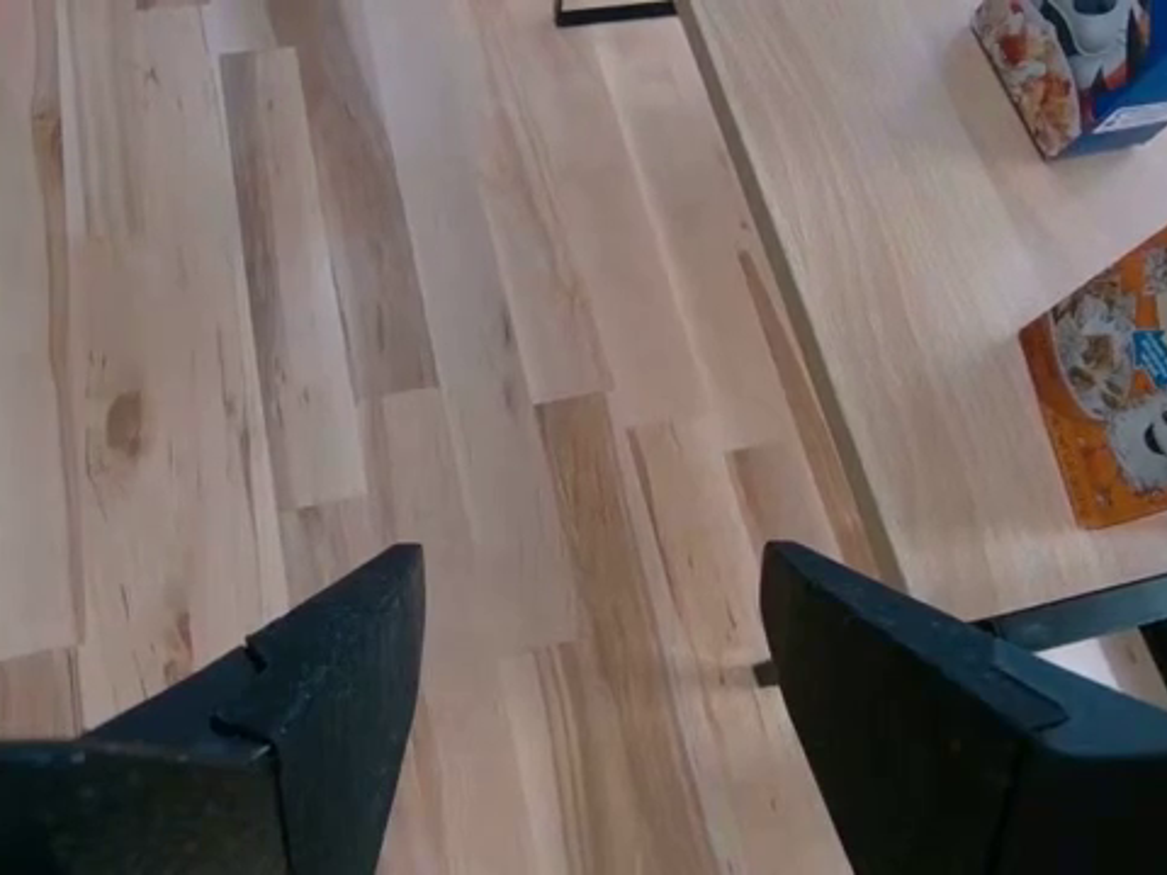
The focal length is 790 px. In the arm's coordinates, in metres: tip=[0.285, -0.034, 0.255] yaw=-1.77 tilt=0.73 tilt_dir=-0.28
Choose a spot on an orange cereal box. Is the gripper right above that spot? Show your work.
Orange cereal box: at (1158, 351)
Going straight down, the gripper lands at: (509, 693)
Error right in the image ≈ 0.169 m
Error up in the image ≈ 0.078 m
Image right, in the arm's axes = (cos(yaw), sin(yaw)) = (cos(-1.77), sin(-1.77)) = (-0.198, -0.980)
Image up, in the arm's axes = (-sin(yaw), cos(yaw)) = (0.980, -0.198)
Move = error right × image right + error up × image up = 0.169 × (-0.198, -0.980) + 0.078 × (0.980, -0.198) = (0.043, -0.181) m
New position = tip + move = (0.285, -0.034) + (0.043, -0.181) = (0.328, -0.215) m
Length of the move = √(0.043² + (-0.181)²) = 0.186 m
Lined up (within 0.02 m)? 0.186 ≥ 0.02, so no
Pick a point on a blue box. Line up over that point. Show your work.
Blue box: at (1109, 64)
Going straight down, the gripper lands at: (509, 693)
Error right in the image ≈ 0.191 m
Error up in the image ≈ 0.191 m
Image right, in the arm's axes = (cos(yaw), sin(yaw)) = (cos(-1.77), sin(-1.77)) = (-0.198, -0.980)
Image up, in the arm's axes = (-sin(yaw), cos(yaw)) = (0.980, -0.198)
Move = error right × image right + error up × image up = 0.191 × (-0.198, -0.980) + 0.191 × (0.980, -0.198) = (0.149, -0.225) m
New position = tip + move = (0.285, -0.034) + (0.149, -0.225) = (0.434, -0.259) m
Length of the move = √(0.149² + (-0.225)²) = 0.270 m
Already lined up (within 0.02 m)? 0.270 ≥ 0.02, so no
